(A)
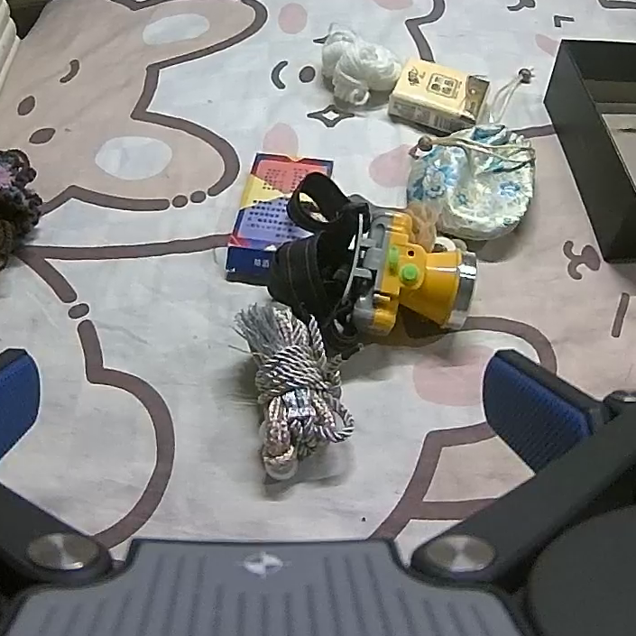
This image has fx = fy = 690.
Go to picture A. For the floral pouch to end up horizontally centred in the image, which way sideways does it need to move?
left
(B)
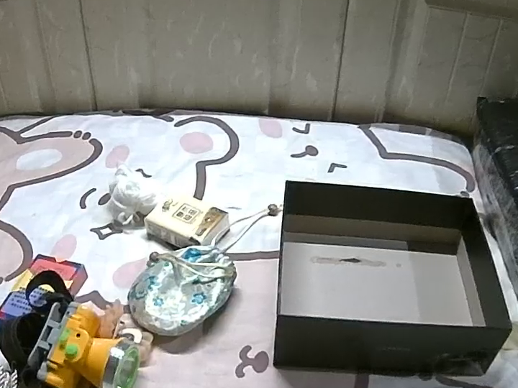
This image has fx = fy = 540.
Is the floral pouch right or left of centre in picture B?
left
